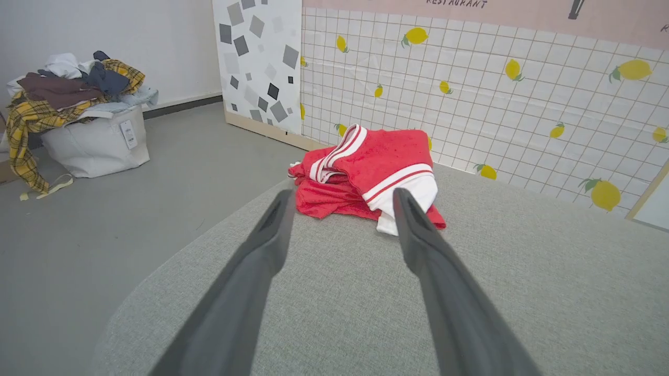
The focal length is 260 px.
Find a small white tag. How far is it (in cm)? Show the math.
Location: (126, 126)
Endpoints: (124, 121), (133, 147)
Size in the image = √((133 − 124)² + (147 − 121)²) = 28 px
True size ≈ 11.2 cm
Distance from the camera = focal length × true size / size in the image = 260 × 11.2 / 28 = 104.0 cm
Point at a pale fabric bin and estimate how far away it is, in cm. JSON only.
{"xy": [87, 147], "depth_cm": 98.2}
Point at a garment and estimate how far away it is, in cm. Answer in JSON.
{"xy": [64, 92], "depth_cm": 84.6}
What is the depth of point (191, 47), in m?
1.62
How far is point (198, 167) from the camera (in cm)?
116.7
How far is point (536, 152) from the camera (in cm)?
81.5
